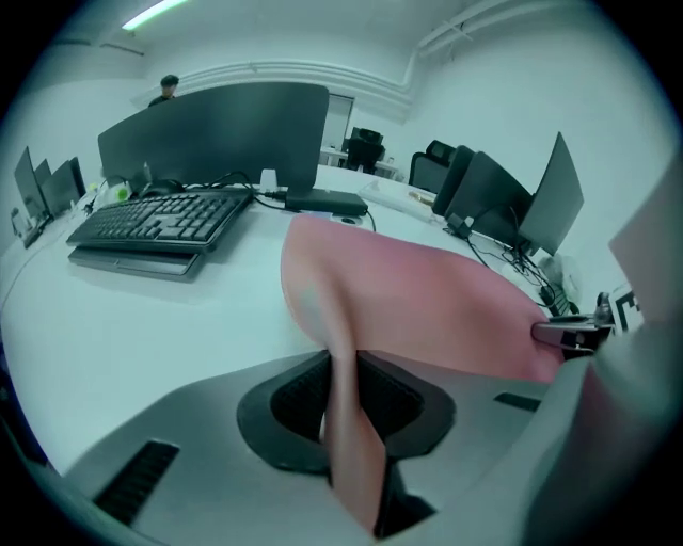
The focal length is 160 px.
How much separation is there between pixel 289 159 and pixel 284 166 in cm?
2.2

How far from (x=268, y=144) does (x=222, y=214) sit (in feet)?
0.805

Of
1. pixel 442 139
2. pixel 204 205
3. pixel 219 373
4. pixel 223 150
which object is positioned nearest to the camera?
pixel 219 373

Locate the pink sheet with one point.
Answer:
(348, 405)

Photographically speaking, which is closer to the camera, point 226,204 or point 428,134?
point 226,204

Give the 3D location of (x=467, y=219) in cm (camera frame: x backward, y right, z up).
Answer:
(-44.6, 41.0, 17.7)

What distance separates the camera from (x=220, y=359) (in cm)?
10.4

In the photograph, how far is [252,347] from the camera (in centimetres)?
11.9

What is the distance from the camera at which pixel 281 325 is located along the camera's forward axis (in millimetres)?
139

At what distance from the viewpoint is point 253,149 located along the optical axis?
11.22 inches

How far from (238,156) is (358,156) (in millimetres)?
2260

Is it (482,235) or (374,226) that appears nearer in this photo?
(374,226)

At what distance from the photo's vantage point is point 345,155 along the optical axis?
217.7 cm

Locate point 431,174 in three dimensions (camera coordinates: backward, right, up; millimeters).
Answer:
(-1123, 722, 816)

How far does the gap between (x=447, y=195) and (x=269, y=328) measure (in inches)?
22.03

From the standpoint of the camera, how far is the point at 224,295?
0.474 feet

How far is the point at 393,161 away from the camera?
106.42 inches

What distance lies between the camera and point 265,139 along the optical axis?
0.273 m
